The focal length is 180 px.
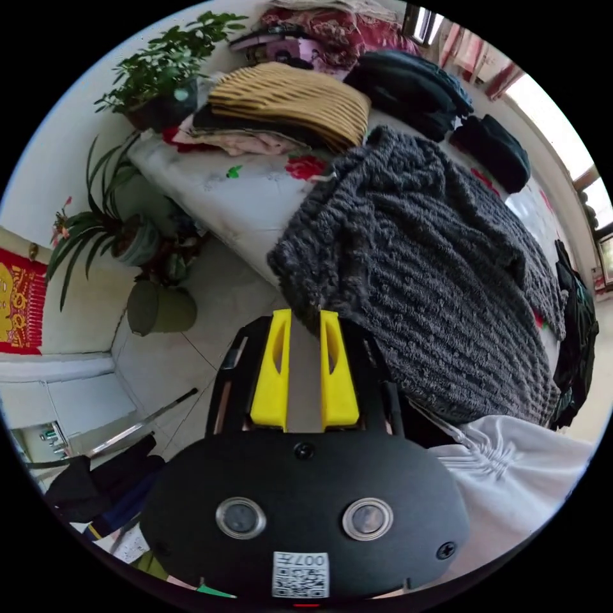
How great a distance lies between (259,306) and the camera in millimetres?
1286

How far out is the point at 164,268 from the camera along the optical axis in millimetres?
1093

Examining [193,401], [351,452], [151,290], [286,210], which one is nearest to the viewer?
[351,452]

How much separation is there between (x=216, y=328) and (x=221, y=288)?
31.2cm

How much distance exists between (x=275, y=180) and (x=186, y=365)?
1475 millimetres

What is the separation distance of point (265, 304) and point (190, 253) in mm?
761

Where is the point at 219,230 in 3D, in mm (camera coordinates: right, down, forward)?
(-195, -175, 339)

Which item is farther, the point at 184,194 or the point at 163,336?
the point at 163,336

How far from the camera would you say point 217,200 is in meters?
0.305

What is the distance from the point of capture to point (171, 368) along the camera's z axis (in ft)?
3.957

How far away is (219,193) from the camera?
30.4 centimetres

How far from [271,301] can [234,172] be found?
101.8 centimetres

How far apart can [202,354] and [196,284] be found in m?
0.565

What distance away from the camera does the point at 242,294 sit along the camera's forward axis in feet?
4.254

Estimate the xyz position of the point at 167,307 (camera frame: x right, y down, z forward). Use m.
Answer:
(-0.888, -0.024, 0.920)

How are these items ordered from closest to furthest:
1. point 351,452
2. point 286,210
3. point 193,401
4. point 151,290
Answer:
1. point 351,452
2. point 286,210
3. point 151,290
4. point 193,401

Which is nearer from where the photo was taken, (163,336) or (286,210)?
(286,210)

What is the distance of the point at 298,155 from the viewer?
32.0 centimetres

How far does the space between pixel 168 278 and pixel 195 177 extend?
119.1 cm

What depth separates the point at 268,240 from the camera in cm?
30.0

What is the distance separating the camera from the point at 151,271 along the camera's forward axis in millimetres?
971

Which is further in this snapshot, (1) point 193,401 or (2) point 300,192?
(1) point 193,401

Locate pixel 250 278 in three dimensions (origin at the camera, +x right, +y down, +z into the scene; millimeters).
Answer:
(-449, -252, 1312)
